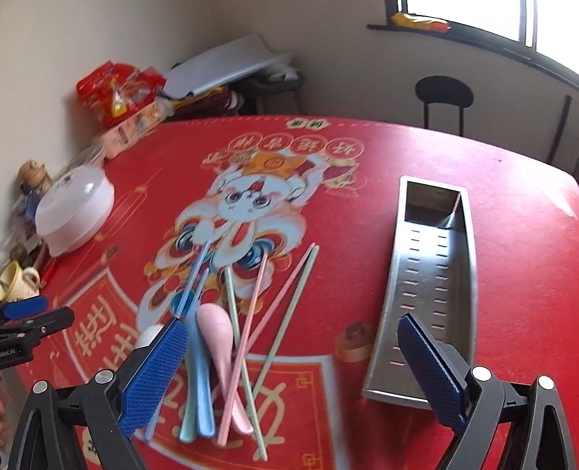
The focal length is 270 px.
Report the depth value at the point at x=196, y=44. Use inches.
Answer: That's 39.6 inches.
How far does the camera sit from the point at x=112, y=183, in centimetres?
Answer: 57.3 centimetres.
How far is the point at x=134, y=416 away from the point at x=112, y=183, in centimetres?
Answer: Straight line: 68.6 centimetres.
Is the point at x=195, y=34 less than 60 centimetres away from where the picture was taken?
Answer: nope
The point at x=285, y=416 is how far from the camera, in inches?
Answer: 8.0 inches.
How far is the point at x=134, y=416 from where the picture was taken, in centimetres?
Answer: The depth is 6.1 centimetres.
